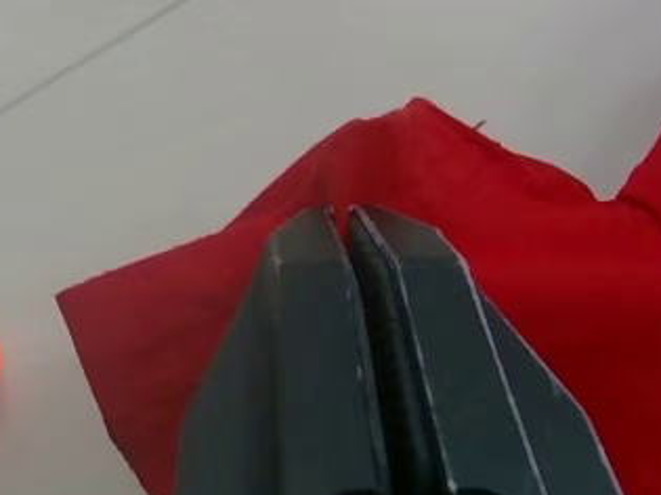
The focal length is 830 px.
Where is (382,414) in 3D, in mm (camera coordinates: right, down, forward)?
(4, 13, 68)

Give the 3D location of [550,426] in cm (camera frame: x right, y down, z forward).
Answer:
(1.7, 1.3, 6.6)

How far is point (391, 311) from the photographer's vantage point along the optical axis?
0.073 meters

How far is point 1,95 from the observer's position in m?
0.276

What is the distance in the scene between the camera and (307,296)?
0.237 feet

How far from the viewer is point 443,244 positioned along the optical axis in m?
0.084

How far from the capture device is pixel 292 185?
12.7 cm

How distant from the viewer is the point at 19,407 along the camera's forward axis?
0.585ft

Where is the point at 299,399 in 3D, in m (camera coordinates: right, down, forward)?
(-0.002, 0.011, 0.063)

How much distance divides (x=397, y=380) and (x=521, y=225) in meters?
0.058

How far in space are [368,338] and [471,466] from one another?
16 millimetres

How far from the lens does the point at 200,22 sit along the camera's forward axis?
31.6cm

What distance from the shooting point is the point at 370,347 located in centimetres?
7.3

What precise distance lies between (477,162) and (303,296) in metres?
0.065

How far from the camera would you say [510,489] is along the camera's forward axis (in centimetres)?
6.1
